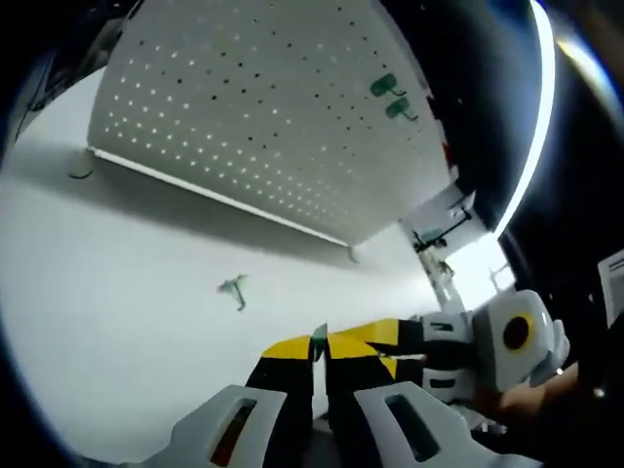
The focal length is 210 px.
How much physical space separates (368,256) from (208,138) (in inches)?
25.25

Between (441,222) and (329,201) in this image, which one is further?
(441,222)

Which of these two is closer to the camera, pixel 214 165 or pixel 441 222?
pixel 214 165

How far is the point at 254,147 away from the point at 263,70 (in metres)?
0.116

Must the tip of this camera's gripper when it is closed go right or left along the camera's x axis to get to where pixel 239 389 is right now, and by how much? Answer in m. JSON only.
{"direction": "left", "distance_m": 0.024}

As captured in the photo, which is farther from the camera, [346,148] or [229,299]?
[346,148]

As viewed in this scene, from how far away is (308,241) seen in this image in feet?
1.582

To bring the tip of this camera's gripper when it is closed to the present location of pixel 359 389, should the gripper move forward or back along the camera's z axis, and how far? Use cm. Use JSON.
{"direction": "back", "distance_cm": 6.6}

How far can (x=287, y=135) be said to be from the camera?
0.265 m

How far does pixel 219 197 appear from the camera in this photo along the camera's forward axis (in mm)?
328

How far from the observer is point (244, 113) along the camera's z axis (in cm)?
21.7

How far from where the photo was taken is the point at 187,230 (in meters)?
0.252

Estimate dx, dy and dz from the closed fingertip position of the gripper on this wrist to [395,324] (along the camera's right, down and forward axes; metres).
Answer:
(0.058, 0.009, 0.003)

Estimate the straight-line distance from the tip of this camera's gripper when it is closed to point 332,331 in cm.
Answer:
28.2

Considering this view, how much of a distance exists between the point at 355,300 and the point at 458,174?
5349 mm

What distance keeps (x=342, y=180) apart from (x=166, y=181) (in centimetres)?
31.1

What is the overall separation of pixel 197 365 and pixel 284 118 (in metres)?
0.319

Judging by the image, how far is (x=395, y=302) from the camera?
0.715 metres

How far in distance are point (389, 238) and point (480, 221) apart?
4.845 meters

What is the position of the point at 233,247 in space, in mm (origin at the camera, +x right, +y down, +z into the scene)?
(-127, 14, 305)

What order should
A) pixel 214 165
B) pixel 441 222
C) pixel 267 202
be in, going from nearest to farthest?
pixel 214 165 → pixel 267 202 → pixel 441 222

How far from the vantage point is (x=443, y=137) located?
135.35 inches

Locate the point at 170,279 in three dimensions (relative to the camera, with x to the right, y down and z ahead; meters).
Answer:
(-0.172, 0.049, 0.199)

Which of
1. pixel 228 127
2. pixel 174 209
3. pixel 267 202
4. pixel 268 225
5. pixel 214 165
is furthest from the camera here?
pixel 268 225

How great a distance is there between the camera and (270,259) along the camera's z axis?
35.5 centimetres

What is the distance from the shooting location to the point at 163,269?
0.646 ft

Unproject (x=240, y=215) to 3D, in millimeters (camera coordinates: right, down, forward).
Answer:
(-133, -40, 351)
